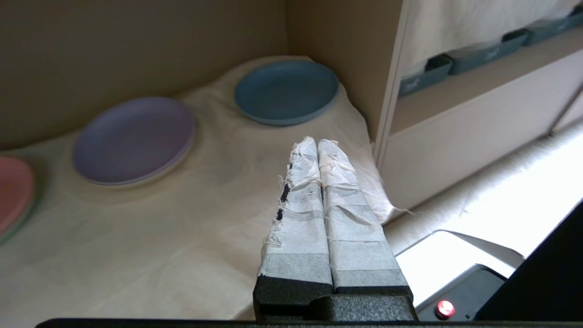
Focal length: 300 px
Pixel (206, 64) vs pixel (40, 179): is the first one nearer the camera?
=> Nope.
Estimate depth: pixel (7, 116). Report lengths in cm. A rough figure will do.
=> Roughly 52 cm.
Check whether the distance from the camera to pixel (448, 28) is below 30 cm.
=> Nope.
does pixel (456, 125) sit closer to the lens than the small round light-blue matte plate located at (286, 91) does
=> Nope.
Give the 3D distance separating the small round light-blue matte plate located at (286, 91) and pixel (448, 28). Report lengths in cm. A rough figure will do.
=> Roughly 35 cm.
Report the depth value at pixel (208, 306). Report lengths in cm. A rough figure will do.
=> Roughly 38 cm.
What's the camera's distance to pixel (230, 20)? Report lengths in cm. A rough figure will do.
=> Roughly 62 cm.
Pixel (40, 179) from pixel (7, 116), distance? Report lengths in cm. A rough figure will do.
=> Roughly 20 cm.
